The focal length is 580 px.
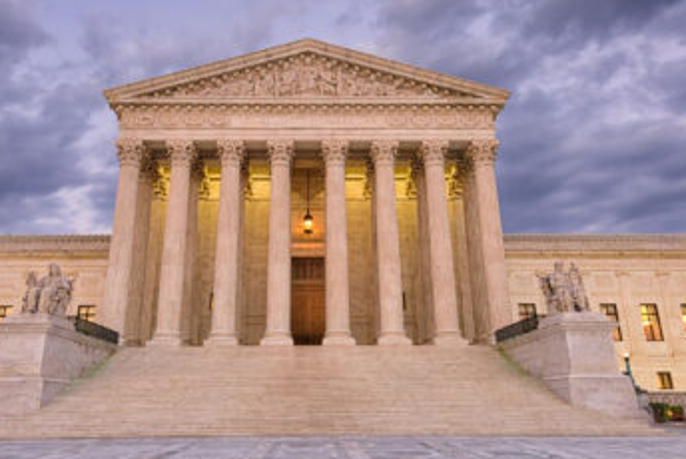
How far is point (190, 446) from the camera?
12.3m

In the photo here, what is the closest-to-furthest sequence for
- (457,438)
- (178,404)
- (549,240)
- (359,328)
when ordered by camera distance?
(457,438)
(178,404)
(359,328)
(549,240)

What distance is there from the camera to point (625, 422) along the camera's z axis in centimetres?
1799

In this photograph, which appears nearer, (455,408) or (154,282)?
(455,408)

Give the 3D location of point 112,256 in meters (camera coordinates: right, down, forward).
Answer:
(-10.89, 1.22, 26.42)

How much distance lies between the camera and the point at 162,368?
2185 centimetres

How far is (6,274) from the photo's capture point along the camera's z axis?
3578 cm

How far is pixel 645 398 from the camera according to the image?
19.6m

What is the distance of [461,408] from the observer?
18.0 m

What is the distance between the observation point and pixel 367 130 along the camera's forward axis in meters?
29.3

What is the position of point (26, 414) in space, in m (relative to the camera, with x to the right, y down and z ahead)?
(-9.31, 5.39, 16.56)

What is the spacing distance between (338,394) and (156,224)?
16887mm

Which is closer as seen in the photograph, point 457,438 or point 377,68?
point 457,438

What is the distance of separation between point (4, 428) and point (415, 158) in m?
22.2

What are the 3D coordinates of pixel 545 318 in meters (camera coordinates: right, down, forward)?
(7.11, 3.09, 21.44)

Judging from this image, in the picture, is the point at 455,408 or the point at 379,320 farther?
the point at 379,320

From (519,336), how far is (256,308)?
15510mm

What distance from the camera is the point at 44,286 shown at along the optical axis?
19116mm

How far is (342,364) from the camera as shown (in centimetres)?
2279

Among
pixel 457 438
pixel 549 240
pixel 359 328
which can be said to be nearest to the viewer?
pixel 457 438

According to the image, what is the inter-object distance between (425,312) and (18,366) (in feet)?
63.3

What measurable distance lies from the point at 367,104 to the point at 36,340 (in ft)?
61.5

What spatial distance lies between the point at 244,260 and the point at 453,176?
12868 millimetres
